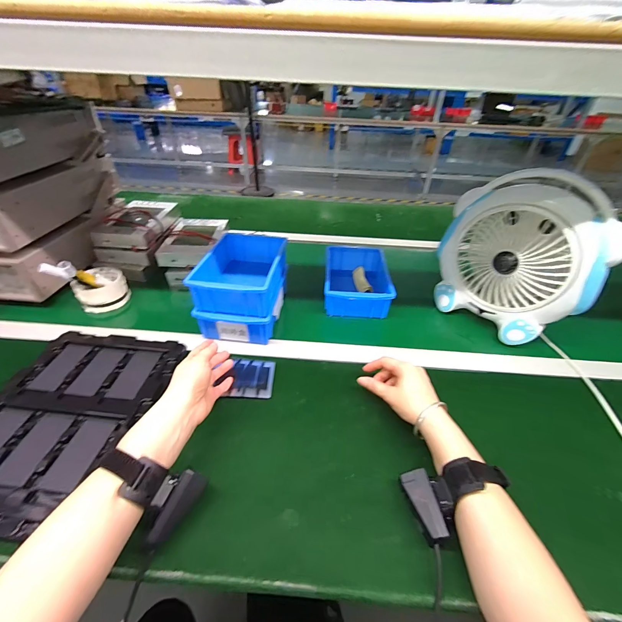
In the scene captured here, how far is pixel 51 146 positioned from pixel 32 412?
53.3 cm

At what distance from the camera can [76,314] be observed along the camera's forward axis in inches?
27.42

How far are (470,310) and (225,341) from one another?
49.0 cm

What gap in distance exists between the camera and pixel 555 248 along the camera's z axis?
48.5 centimetres

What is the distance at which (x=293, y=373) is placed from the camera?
497 mm

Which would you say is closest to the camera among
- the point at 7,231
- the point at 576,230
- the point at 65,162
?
the point at 576,230

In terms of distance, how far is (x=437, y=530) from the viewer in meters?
0.31

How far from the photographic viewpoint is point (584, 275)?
0.48m

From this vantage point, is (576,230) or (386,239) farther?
(386,239)

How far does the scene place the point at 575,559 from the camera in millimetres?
362

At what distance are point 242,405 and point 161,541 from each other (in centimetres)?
17.8

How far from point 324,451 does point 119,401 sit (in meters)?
0.29

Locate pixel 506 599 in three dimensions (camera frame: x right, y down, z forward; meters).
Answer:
(0.172, 0.253, 0.265)

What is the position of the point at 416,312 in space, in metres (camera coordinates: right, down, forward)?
(0.247, 0.003, 0.704)

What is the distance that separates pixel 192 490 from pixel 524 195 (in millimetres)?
640

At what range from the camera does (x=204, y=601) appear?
2.610 feet

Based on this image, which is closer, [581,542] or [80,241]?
[581,542]

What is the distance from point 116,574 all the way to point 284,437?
0.699 feet

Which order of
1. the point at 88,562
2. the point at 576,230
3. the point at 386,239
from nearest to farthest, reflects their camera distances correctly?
the point at 88,562, the point at 576,230, the point at 386,239

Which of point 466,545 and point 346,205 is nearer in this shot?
point 466,545

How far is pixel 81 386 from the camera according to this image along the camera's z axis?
0.44 m

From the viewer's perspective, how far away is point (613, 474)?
40.2 centimetres

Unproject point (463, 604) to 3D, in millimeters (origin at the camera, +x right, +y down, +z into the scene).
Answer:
(144, 278, 285)
